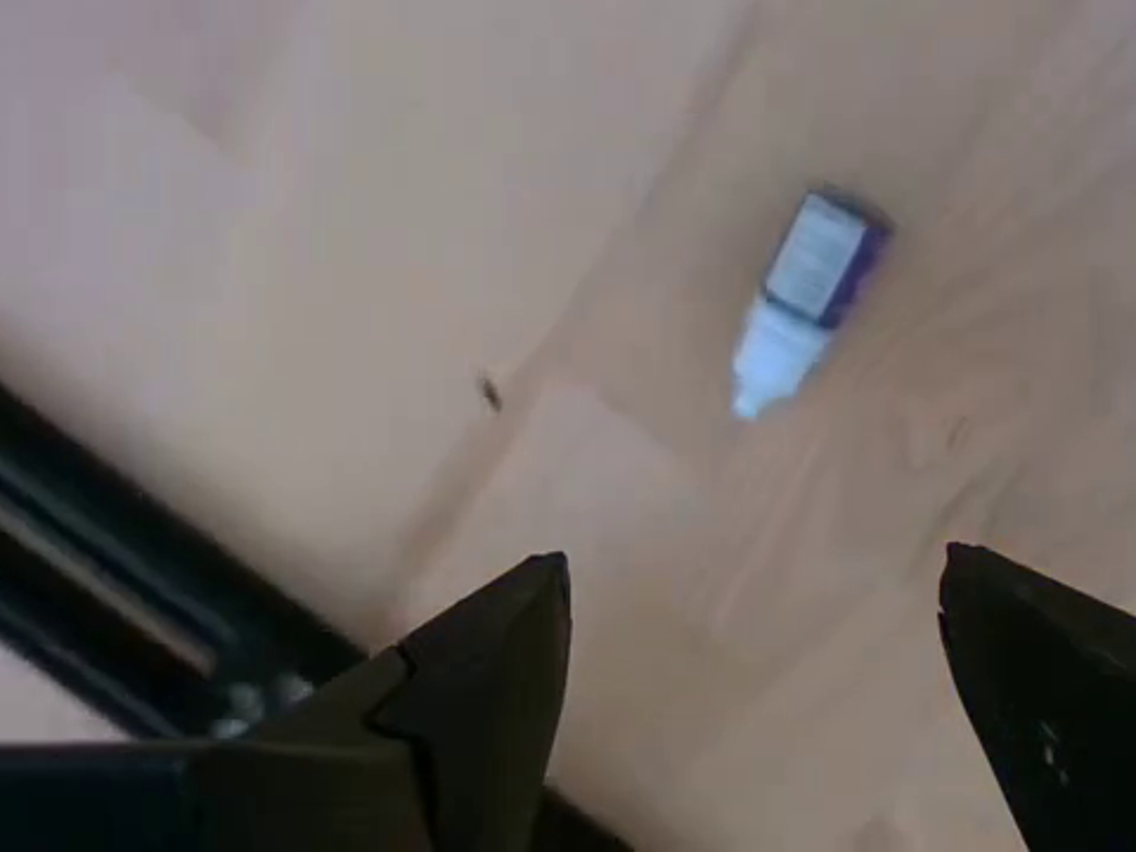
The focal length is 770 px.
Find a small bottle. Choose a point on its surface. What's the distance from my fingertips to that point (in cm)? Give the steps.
Where the fingertips would meet: at (749, 567), depth: about 11.0 cm
Small bottle: at (838, 235), depth: about 15.2 cm
Ahead = object depth - fingertip depth = 15.2 - 11.0 = 4.2 cm
Right of the fingertips: about 2.2 cm
Down from the fingertips: about -5.8 cm
Straight-line distance = sqrt(ahead^2 + right^2 + down^2) = sqrt(4.2^2 + 2.2^2 + (-5.8)^2) = 7.5 cm
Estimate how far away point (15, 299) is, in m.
0.230
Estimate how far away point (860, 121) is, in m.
0.160
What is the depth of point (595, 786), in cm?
24.6
